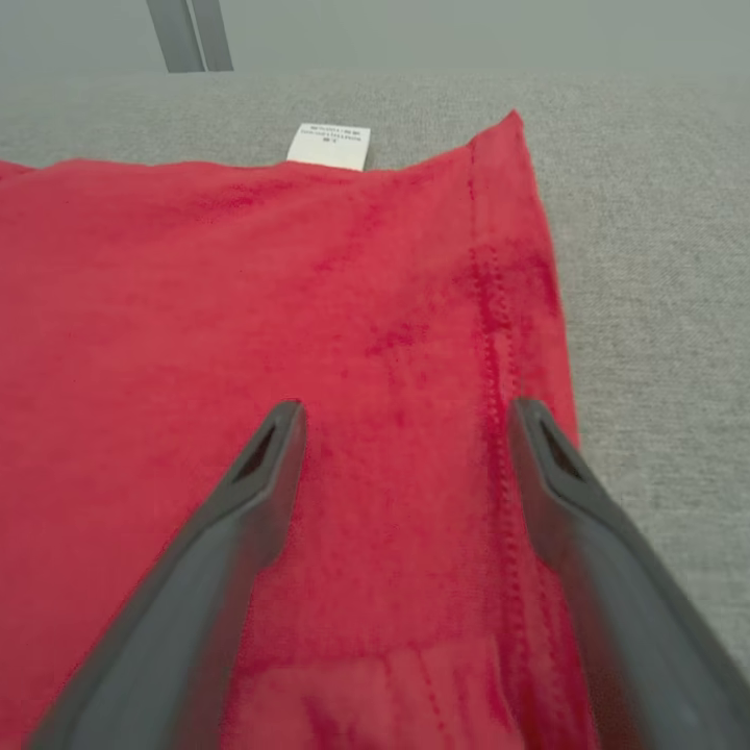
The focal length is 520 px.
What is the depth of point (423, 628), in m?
0.09
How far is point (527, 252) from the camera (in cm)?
13.6
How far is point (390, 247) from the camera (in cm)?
15.0
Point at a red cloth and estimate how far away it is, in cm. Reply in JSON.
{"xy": [24, 336], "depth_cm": 12.9}
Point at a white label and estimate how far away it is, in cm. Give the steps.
Location: (329, 144)
Edge pixels: (294, 139), (366, 150)
Size in the image = √((366 - 294)² + (150 - 139)²) = 73 px
Actual size ≈ 2.7 cm
Depth = focal length × actual size / size in the image = 520 × 2.7 / 73 = 19.2 cm
